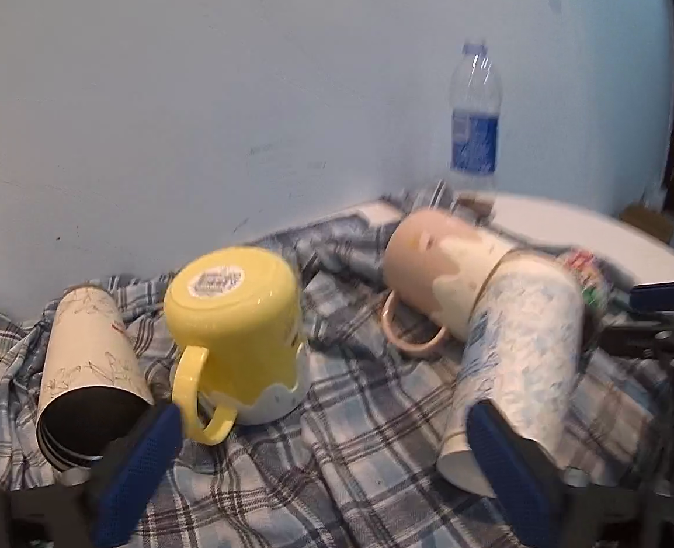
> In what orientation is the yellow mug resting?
The yellow mug is resting upside down, with its base facing upwards.
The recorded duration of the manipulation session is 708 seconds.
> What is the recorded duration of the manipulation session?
The recorded duration of the manipulation session is 708 seconds.
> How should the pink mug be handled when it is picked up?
It should be grasped gently but securely by its handle or body and lifted slowly, so that it does not knock against the neighbouring object.
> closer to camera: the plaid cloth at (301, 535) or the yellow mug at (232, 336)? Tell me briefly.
The plaid cloth is closest.
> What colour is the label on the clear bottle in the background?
The label on the bottle is predominantly blue.
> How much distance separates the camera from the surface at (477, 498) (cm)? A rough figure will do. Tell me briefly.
I'd say 16 cm.
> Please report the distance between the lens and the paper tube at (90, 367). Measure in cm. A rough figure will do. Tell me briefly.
16 cm, roughly.
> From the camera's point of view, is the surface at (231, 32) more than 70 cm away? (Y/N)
N.
